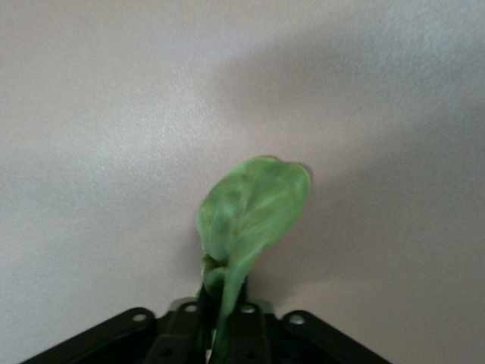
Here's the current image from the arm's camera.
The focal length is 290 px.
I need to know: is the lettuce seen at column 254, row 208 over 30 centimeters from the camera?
Nope
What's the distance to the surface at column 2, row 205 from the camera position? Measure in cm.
17.1 centimeters, roughly.
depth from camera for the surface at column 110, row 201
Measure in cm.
The camera is 16.4 centimeters from the surface at column 110, row 201.
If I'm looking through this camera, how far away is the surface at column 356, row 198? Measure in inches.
About 6.0 inches.
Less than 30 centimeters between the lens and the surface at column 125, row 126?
Yep
